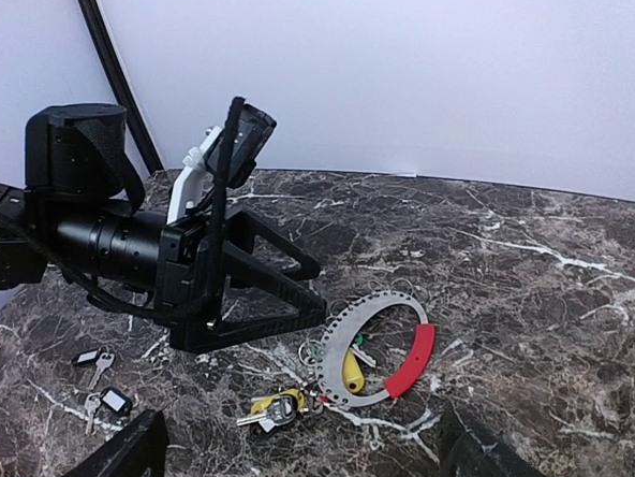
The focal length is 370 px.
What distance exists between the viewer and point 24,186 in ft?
1.863

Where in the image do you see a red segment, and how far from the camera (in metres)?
(411,361), 0.290 metres

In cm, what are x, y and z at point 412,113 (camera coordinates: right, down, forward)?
(14.1, -18.4, 51.0)

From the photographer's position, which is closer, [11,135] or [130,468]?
[130,468]

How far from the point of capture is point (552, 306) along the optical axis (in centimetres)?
30.2

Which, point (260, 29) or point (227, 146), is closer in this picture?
point (227, 146)

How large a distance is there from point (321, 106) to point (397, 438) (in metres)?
0.490

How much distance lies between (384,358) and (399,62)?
0.389 m

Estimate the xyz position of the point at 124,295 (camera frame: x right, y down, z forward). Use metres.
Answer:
(-0.264, 0.078, 0.453)

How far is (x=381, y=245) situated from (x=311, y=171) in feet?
0.793

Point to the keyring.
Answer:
[342, 353]

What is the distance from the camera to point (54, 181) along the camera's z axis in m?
0.194

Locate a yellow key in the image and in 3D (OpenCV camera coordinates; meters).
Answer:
[353,373], at (0.031, 0.113, 0.295)

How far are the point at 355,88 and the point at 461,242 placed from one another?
0.281 metres

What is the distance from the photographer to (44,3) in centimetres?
51.3

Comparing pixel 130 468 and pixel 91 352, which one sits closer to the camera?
pixel 130 468

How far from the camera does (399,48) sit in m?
0.456

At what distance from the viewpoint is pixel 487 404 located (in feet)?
0.815

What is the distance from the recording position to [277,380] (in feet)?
1.018

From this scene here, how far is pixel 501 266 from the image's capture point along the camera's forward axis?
0.359 metres
